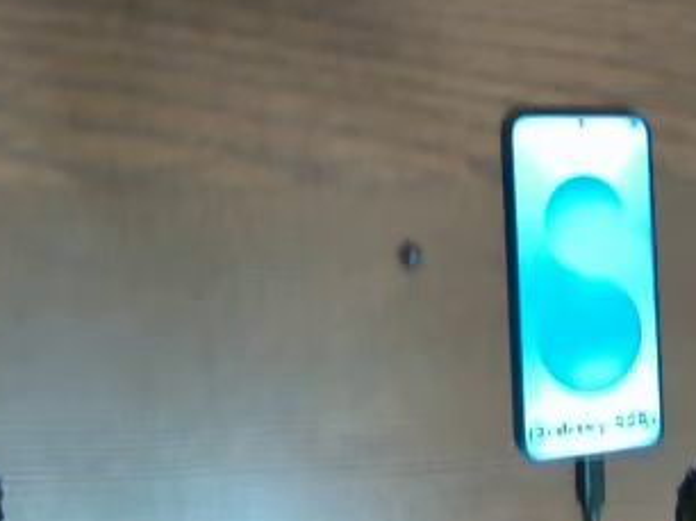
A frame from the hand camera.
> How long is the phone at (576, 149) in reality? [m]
0.162 metres
